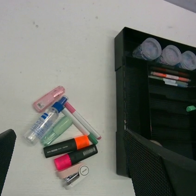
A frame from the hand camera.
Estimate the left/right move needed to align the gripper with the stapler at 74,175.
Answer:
right 0.4 cm
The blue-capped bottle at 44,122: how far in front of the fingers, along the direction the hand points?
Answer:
15.8 cm
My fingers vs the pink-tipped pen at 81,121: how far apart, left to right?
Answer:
right 2.1 cm
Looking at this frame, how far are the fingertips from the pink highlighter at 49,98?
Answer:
27.5 cm
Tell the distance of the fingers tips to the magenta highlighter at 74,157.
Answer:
26.5 cm
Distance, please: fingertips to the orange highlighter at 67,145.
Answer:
26.0 cm
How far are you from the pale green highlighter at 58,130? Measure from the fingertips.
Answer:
26.1 cm
